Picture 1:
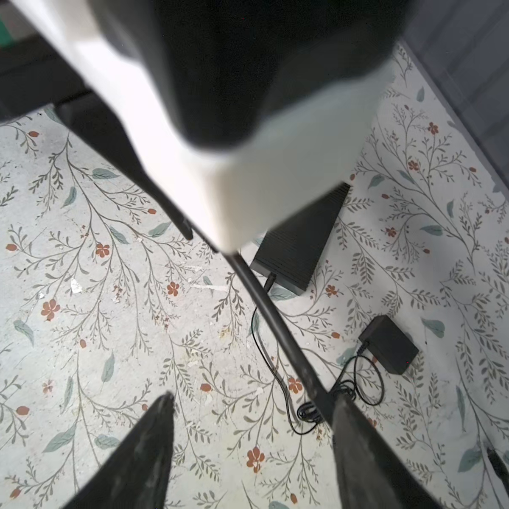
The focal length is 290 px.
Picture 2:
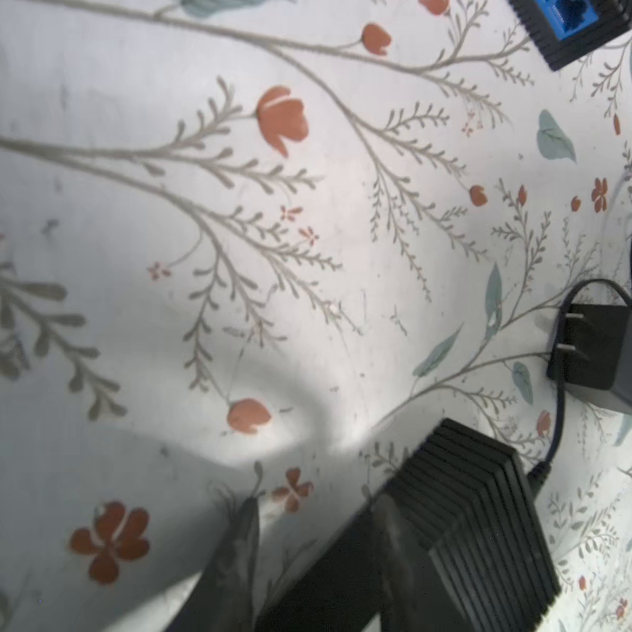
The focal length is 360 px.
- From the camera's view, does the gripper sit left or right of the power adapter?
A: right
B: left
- B
